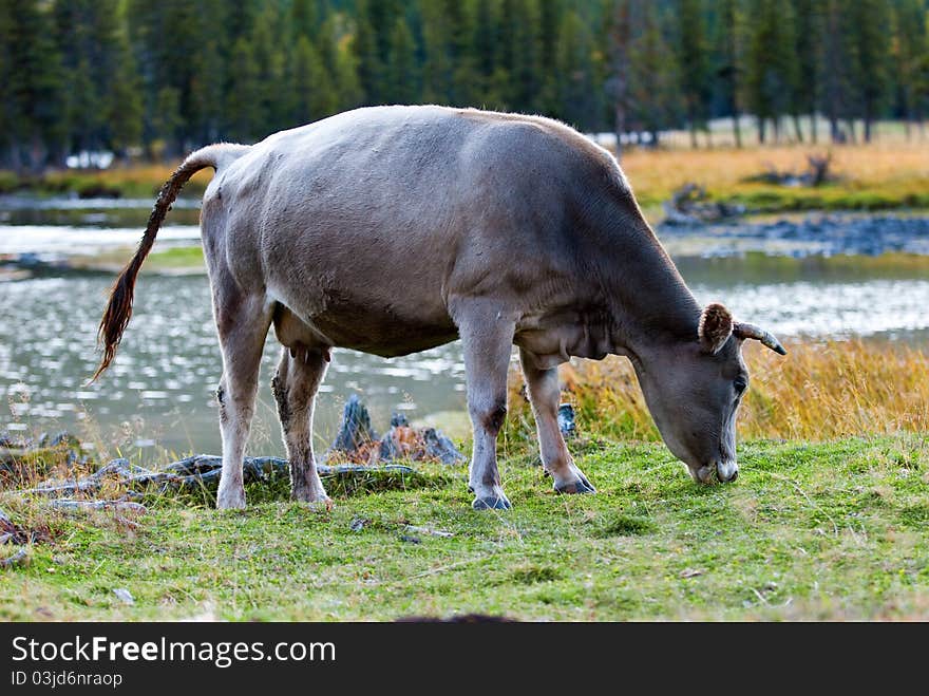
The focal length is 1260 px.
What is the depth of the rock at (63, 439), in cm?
1222.7
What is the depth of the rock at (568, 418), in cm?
1076.6
